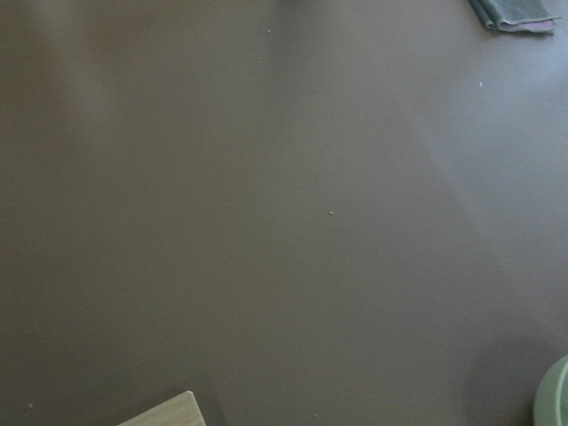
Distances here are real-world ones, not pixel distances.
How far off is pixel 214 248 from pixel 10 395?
0.18m

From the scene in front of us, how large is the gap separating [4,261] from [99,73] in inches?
7.97

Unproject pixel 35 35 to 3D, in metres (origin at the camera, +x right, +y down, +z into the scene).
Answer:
(-0.253, -0.183, 0.416)

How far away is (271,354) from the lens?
32.6 centimetres

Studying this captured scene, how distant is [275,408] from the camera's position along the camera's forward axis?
310mm

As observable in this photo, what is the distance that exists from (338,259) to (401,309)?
0.228ft

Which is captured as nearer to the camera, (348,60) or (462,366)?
(462,366)

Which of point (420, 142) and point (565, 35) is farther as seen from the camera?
point (565, 35)

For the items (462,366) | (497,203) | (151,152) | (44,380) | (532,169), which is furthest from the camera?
(532,169)

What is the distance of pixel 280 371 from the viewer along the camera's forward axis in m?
0.32

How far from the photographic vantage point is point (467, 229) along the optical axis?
413 mm

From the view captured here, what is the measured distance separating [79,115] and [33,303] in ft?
0.58

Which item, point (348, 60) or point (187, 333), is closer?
point (187, 333)

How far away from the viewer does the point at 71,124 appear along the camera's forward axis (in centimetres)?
38.0

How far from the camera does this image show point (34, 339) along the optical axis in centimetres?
30.0

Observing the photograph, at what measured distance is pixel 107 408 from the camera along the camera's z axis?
29.0cm

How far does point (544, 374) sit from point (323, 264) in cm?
21.7

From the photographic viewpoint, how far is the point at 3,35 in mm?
408

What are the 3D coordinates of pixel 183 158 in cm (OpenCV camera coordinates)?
(-9.5, -5.4, 38.7)

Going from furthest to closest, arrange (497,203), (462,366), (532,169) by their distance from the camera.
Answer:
(532,169)
(497,203)
(462,366)

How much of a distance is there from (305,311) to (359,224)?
101 millimetres

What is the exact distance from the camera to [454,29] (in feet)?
1.80

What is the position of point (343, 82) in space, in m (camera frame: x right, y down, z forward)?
(0.066, -0.151, 0.468)
